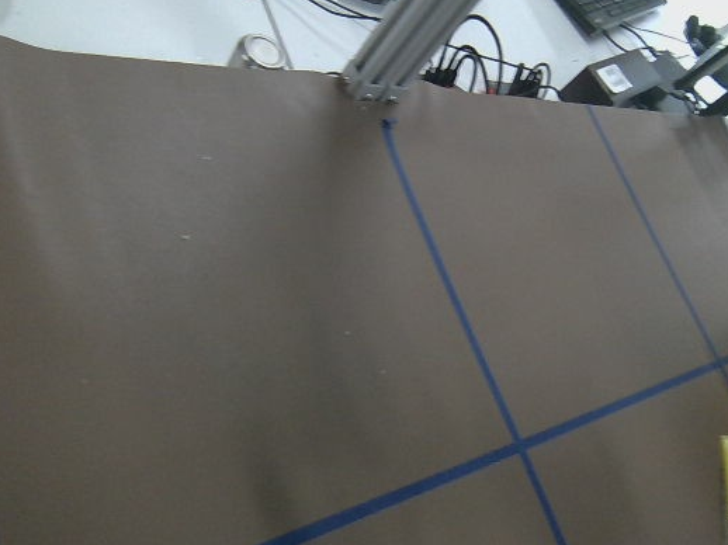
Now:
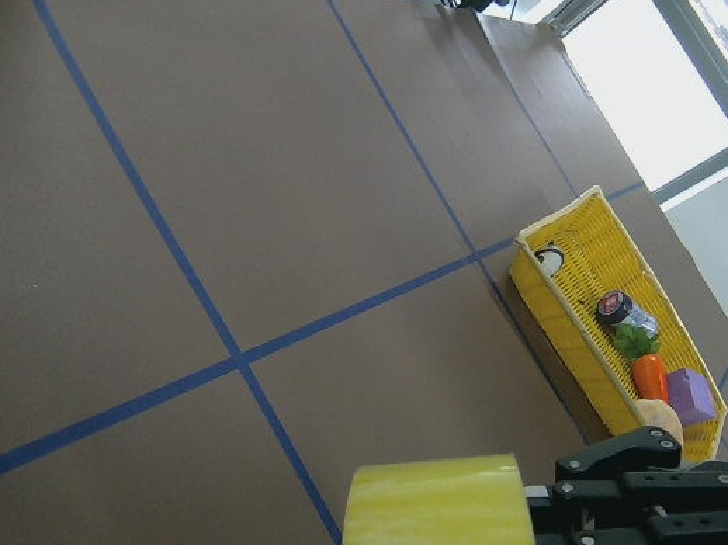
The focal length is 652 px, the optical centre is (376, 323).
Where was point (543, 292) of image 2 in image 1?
out of view
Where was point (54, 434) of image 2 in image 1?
[395, 491]
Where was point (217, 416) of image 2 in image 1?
[504, 492]
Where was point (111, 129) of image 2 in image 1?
[434, 244]
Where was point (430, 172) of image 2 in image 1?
[679, 279]
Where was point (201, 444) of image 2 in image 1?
[493, 515]
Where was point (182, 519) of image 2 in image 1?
out of view
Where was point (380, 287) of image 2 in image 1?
[632, 388]
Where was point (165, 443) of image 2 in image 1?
[467, 509]
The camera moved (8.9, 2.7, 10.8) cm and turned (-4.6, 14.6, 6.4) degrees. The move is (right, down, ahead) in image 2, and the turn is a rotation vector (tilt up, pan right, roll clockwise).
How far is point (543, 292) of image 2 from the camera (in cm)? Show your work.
Same point in image 1: out of view, so can't triangulate
Depth ≈ 78.4 cm
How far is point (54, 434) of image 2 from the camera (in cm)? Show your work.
Same point in image 1: (395, 491)
Lens distortion: small
Without the rotation = (395, 491) rotated by (4.6, -14.6, -6.4) degrees = (244, 445)
Shift in x = 244 − 54 = 190 px
Pixels from centre = 244 − 376 = -132 px
Depth = (focal length × move right − pixels from centre × move ahead) ÷ shift = (652 × 8.9 − (-132) × 10.8) ÷ 190 = (5802.8 − (-1425.6)) ÷ 190 = 7228.4 ÷ 190 = 38.0 cm
